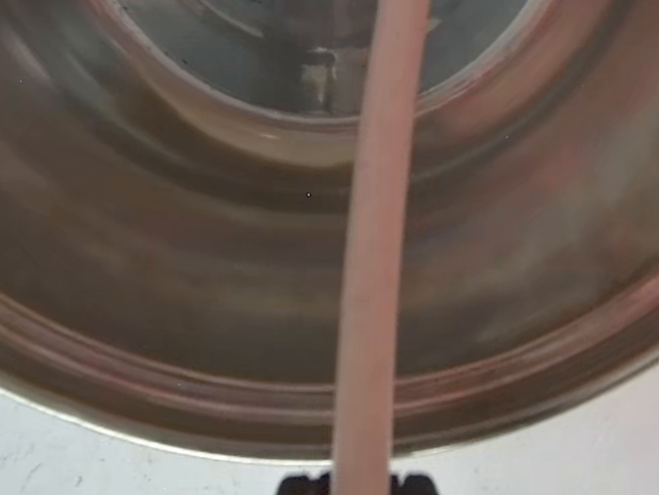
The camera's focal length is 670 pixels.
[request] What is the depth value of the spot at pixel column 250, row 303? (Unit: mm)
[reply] It's roughly 182 mm from the lens.
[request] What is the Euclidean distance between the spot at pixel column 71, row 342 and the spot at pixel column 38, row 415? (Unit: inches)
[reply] The distance is about 6.8 in.
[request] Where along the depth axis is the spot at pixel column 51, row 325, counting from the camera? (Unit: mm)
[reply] Roughly 163 mm from the viewpoint.
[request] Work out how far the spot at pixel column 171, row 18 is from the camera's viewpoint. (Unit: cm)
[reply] That's 23.4 cm.
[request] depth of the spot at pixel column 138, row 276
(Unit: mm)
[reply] 179 mm or so.
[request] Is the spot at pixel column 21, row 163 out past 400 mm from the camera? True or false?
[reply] False.
